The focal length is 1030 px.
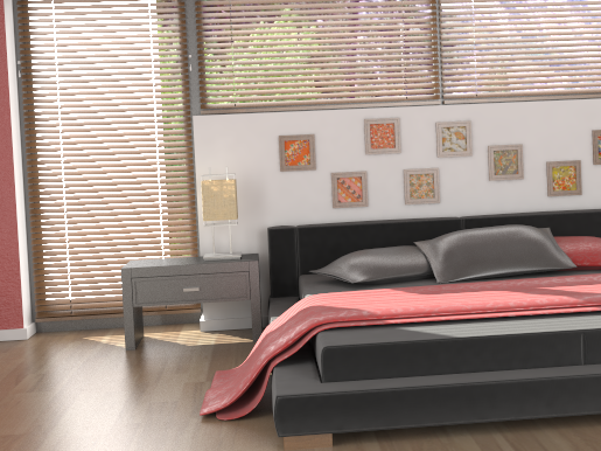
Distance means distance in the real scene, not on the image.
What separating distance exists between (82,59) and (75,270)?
4.01 feet

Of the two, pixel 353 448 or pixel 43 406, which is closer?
pixel 353 448

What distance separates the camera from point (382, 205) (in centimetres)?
584

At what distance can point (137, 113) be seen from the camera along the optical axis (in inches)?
238

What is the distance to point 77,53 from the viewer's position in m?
6.05

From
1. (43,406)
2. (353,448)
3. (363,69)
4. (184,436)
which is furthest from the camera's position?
(363,69)

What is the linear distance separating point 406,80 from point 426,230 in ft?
3.21

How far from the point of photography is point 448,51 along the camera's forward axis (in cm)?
613

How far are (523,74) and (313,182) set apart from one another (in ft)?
4.77

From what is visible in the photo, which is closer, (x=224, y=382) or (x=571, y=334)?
(x=571, y=334)

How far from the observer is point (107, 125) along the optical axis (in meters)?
6.09

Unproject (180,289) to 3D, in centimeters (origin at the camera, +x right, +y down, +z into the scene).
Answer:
(-62, 33, 539)

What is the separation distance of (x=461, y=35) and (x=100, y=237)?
2.42 meters

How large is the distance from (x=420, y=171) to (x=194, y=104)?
1378 mm

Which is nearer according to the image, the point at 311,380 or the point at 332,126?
the point at 311,380

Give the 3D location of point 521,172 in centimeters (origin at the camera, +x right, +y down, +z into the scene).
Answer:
(126, -30, 585)

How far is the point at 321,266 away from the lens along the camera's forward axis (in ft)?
18.6

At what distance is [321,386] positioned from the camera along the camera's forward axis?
351cm

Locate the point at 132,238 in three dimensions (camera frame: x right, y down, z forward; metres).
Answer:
(-0.97, 0.08, 6.06)

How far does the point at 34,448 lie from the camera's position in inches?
144

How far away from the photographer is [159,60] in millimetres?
6008

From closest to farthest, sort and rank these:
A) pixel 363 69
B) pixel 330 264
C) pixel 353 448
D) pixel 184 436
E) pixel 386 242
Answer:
pixel 353 448, pixel 184 436, pixel 330 264, pixel 386 242, pixel 363 69

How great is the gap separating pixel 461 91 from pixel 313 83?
34.7 inches
